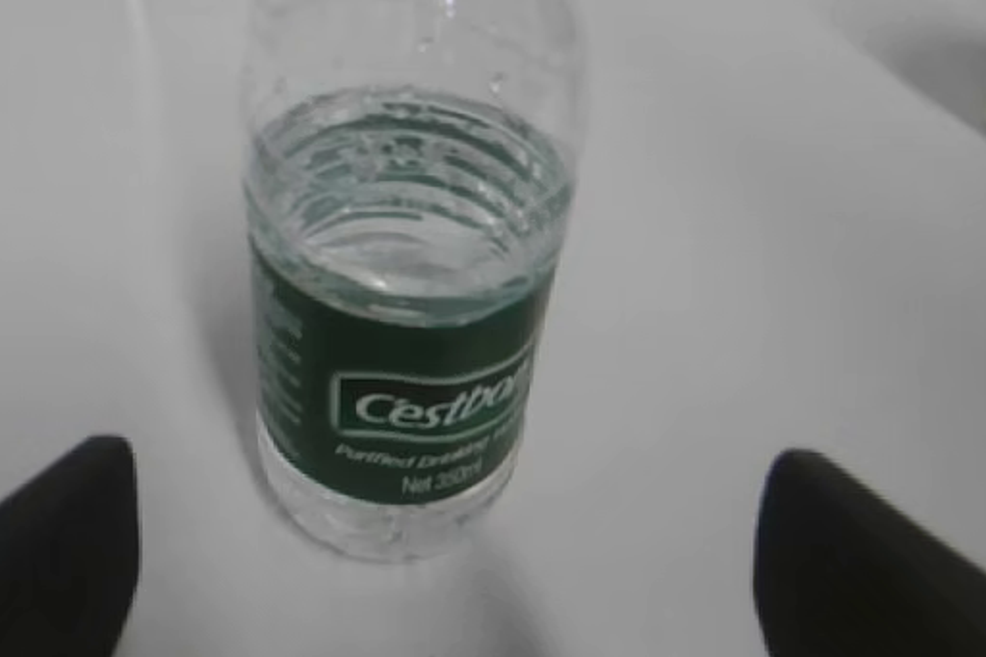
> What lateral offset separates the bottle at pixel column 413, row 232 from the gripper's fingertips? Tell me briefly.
Should be 0.007 m to the left.
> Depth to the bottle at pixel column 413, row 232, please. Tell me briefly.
The bottle at pixel column 413, row 232 sits about 0.153 m away.
